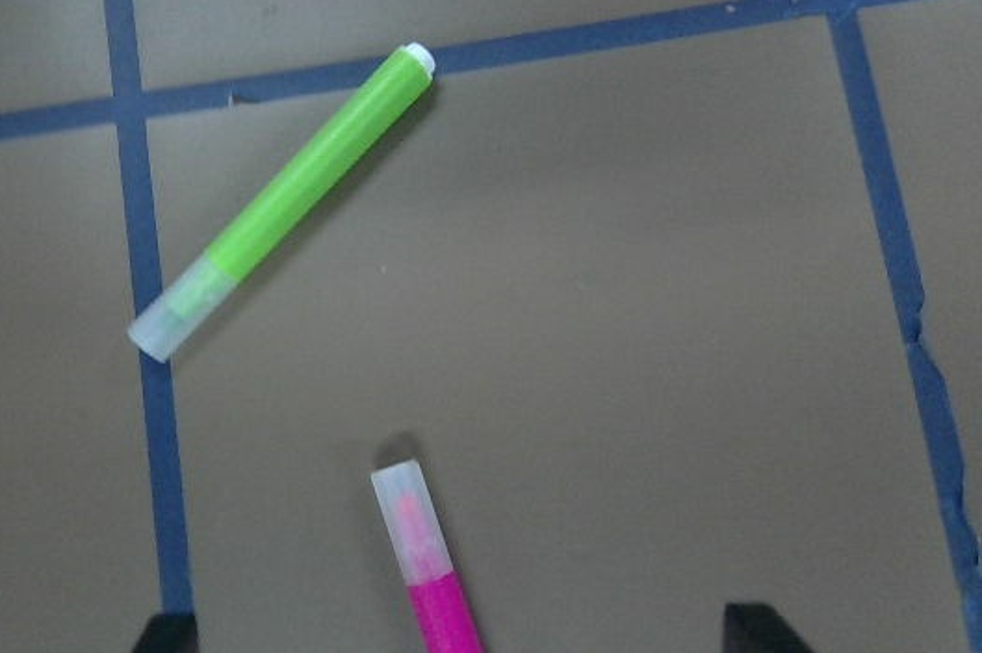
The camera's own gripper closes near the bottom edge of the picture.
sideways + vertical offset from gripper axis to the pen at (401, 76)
Left: 9 mm and up: 125 mm
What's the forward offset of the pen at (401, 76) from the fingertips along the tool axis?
Approx. 128 mm
